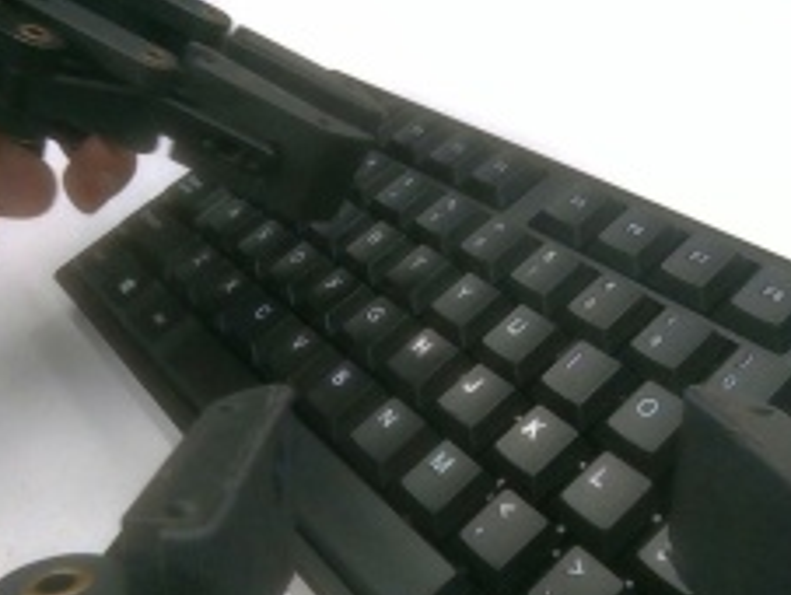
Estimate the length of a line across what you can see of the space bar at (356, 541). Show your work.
Actual span: about 1.7 cm
Edges: (333, 565), (390, 508)
Span in pixels = sqrt((390 - 333)^2 + (565 - 508)^2) = 81 px
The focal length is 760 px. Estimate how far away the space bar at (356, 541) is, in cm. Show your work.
Distance = focal length * actual span / span in pixels = 760 * 1.7 / 81 = 16.0 cm
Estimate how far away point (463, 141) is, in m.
0.23
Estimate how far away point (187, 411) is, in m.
0.20
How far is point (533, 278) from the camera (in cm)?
18.8
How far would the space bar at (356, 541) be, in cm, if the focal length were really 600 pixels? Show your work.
Distance = focal length * actual span / span in pixels = 600 * 1.7 / 81 = 12.6 cm
